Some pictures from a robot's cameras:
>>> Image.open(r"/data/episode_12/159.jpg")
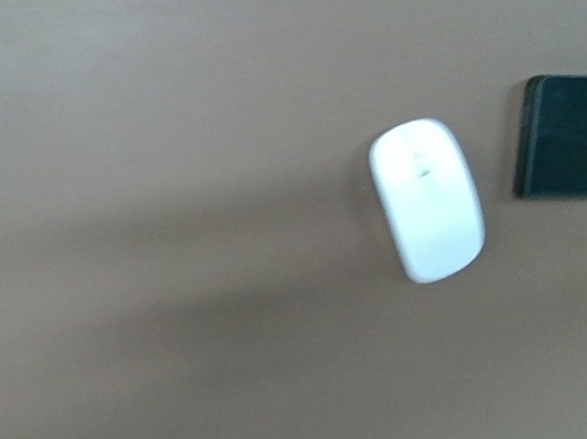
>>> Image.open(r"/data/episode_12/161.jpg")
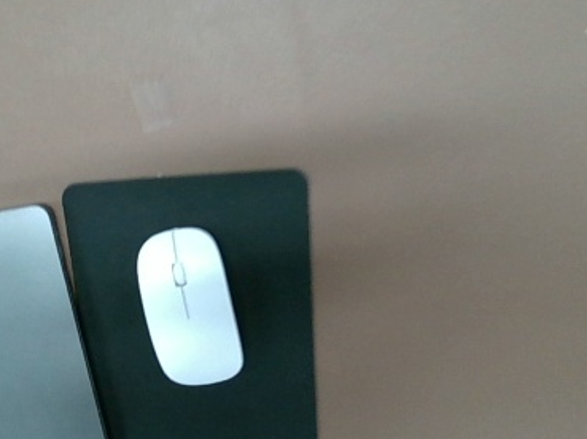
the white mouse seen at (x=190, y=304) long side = 11.2 cm
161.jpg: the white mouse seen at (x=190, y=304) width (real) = 5.7 cm
